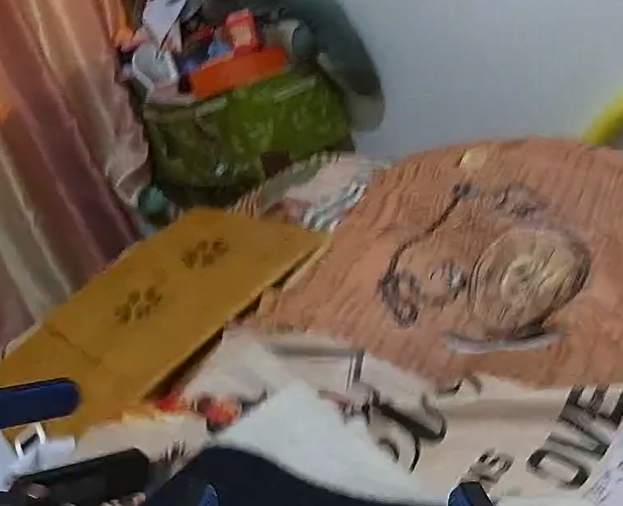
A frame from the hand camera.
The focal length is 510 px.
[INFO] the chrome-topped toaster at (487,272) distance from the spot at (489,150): No chrome-topped toaster in this image.
